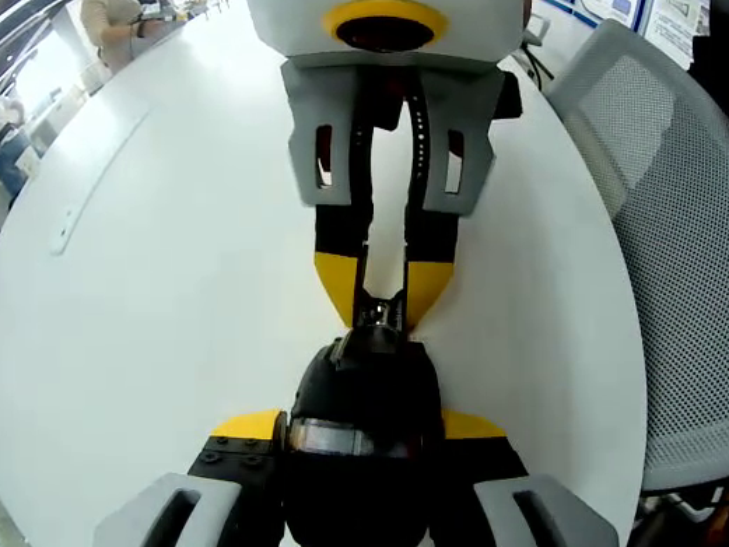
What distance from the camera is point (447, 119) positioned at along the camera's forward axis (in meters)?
0.095

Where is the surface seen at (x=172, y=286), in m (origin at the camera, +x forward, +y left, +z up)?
(0.191, 0.146, -0.009)

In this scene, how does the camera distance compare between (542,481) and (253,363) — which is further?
(253,363)

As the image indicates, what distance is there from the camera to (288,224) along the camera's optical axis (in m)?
0.207

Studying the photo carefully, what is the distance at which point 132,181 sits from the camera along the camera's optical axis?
0.259m

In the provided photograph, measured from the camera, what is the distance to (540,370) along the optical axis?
15.0cm

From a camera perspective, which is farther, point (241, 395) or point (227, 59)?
point (227, 59)

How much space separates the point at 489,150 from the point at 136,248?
0.923 feet

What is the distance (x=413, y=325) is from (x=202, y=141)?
29.4cm

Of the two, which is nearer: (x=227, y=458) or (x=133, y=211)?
(x=227, y=458)

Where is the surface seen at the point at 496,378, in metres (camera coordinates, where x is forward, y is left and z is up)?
(0.151, -0.076, -0.060)

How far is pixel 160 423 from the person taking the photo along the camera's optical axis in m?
0.144

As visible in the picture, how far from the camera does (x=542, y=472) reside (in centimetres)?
12.1

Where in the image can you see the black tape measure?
[353, 460]

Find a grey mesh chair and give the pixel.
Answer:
(710, 258)

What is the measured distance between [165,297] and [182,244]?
0.154 feet

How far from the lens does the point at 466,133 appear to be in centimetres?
9.6

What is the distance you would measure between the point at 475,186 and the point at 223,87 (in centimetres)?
40.4

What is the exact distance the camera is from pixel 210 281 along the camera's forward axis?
19.0 centimetres
